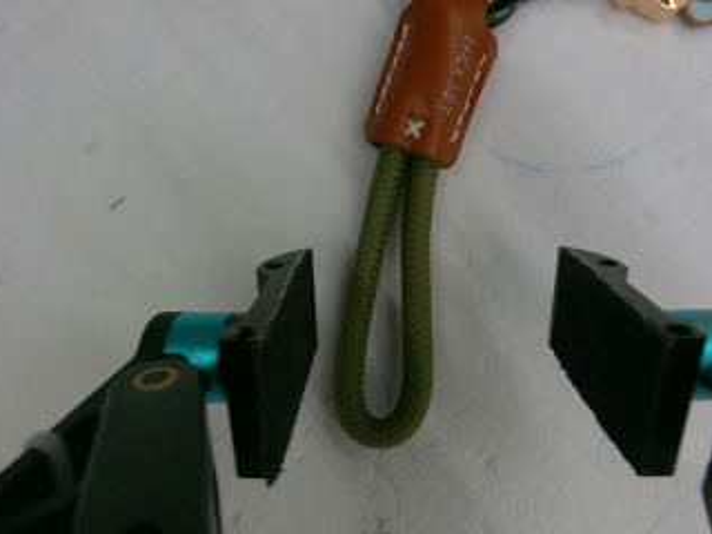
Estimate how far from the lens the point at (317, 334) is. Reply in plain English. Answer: The point at (317, 334) sits about 117 millimeters away.
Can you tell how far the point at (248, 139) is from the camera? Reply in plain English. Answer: The depth is 118 millimeters.
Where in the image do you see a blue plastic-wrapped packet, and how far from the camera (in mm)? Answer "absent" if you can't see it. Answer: absent
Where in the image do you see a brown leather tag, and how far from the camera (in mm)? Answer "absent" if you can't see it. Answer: (432, 83), 104 millimeters
